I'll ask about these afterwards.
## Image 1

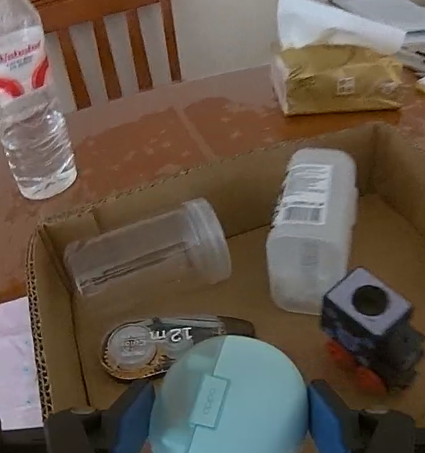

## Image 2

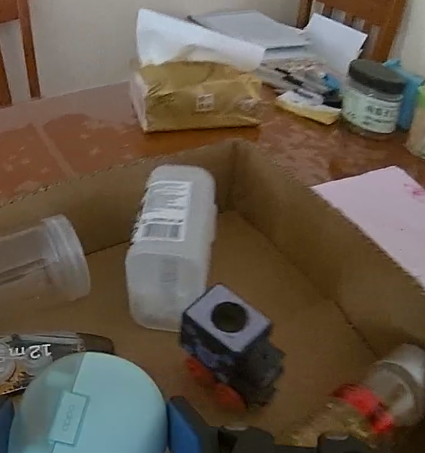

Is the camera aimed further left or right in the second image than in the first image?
right
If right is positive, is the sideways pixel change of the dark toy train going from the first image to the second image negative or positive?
negative
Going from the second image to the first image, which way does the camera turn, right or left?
left
